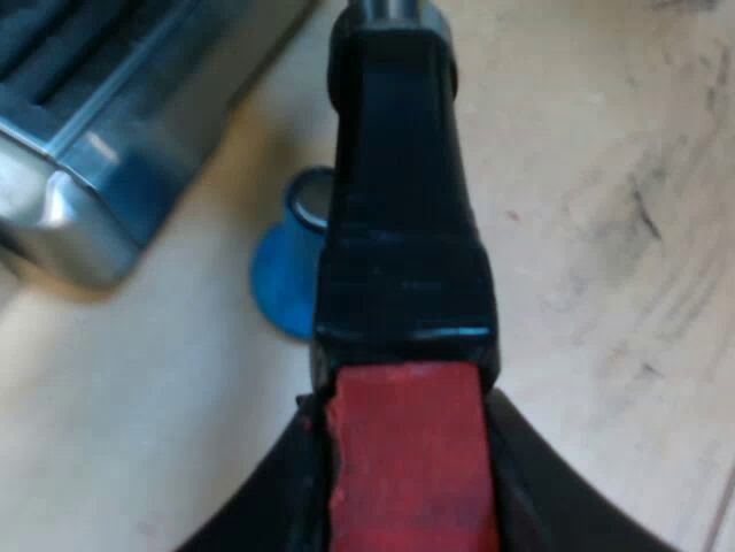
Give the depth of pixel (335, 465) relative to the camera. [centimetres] 8.8 cm
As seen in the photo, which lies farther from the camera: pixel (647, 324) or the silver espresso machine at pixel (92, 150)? pixel (647, 324)
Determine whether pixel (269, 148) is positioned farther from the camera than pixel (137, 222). yes
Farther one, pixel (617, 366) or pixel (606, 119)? pixel (606, 119)
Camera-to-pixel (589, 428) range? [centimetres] 27.1 cm
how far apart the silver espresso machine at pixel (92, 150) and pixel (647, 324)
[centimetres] 22.1 cm
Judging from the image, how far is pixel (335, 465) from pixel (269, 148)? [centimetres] 22.7 cm
